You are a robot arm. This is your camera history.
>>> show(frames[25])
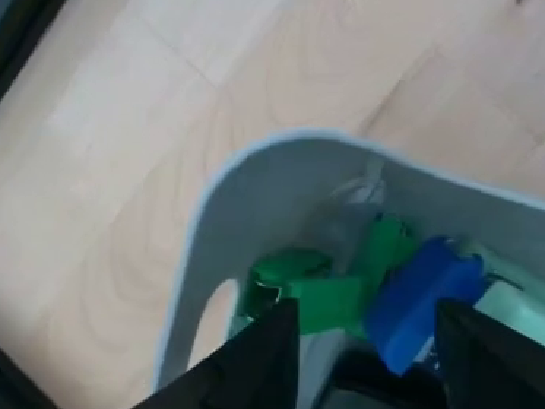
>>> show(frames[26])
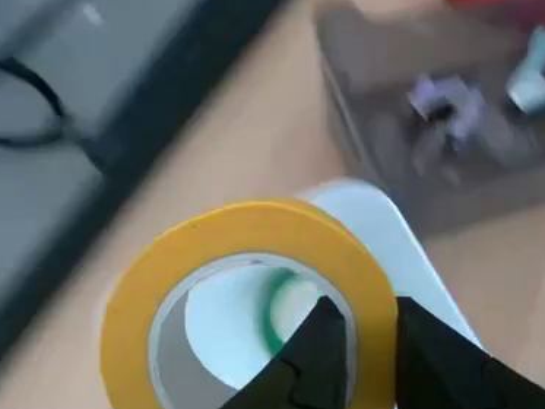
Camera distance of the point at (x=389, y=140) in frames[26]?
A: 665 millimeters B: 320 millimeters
B
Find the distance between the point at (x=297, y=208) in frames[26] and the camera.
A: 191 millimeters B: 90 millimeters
B
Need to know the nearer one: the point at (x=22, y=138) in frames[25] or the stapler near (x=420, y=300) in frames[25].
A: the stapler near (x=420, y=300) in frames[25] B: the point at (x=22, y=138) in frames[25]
A
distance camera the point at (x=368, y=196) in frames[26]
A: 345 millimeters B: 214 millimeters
B
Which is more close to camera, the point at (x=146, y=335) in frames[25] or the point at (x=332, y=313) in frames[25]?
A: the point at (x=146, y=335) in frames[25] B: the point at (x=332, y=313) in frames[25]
B
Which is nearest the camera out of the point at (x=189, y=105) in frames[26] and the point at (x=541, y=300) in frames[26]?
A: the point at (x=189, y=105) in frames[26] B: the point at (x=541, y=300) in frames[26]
B
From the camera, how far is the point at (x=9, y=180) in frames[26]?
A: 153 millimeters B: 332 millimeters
B
